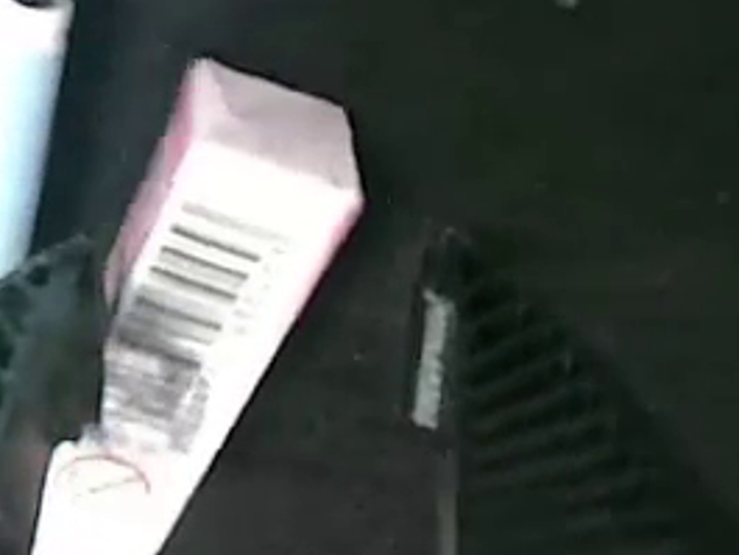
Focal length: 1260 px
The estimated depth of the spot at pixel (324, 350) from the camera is 5.5 inches.
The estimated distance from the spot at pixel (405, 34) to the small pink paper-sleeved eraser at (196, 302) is 1.2 inches.
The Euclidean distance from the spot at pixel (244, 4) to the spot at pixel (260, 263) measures 0.9 inches.
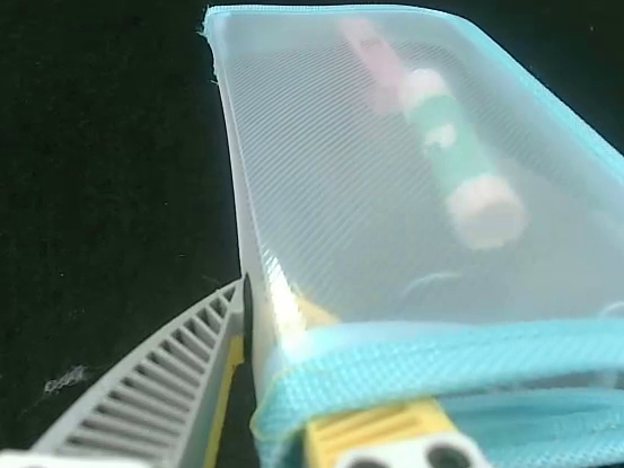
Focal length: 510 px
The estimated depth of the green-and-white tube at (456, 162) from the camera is 8.8 inches.
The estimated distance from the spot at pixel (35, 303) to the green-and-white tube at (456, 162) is 7.4 inches.
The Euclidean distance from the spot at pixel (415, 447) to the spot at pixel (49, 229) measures 7.8 inches.
